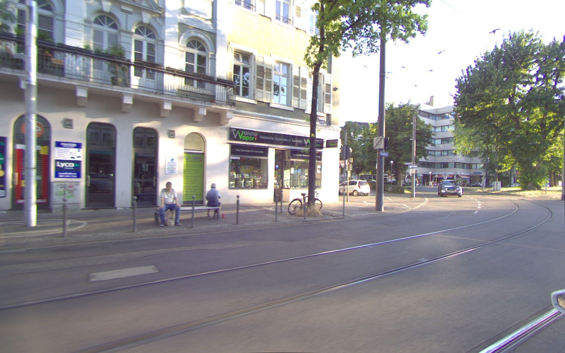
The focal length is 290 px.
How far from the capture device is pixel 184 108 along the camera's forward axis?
13060mm

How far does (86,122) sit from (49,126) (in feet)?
3.97

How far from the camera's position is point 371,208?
14.4 m

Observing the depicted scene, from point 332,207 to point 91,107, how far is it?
10.9 m

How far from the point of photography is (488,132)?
42.8 m

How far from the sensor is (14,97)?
32.5 feet

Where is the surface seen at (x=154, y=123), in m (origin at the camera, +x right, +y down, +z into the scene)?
(-5.56, -2.26, 12.35)

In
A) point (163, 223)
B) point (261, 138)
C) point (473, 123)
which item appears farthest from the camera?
point (473, 123)

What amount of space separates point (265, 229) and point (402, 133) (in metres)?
32.8

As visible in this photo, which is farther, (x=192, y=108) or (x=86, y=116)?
(x=192, y=108)

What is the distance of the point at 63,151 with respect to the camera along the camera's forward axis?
1065 cm

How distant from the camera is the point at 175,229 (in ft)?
27.1

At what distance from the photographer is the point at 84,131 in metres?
11.3

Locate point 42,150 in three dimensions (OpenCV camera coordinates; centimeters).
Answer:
(-885, -99, 1060)

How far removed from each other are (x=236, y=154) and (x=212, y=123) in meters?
1.83

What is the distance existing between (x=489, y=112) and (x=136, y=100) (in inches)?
1757

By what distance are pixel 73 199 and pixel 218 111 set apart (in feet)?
22.1

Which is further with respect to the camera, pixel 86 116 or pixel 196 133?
pixel 196 133

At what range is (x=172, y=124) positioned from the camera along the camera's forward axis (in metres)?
12.8

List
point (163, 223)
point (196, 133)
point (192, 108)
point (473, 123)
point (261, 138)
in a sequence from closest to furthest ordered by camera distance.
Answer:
1. point (163, 223)
2. point (192, 108)
3. point (196, 133)
4. point (261, 138)
5. point (473, 123)

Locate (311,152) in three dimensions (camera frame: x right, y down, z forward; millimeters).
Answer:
(1132, -1056, 12039)

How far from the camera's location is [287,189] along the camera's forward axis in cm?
1640

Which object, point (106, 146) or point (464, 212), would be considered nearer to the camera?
point (106, 146)
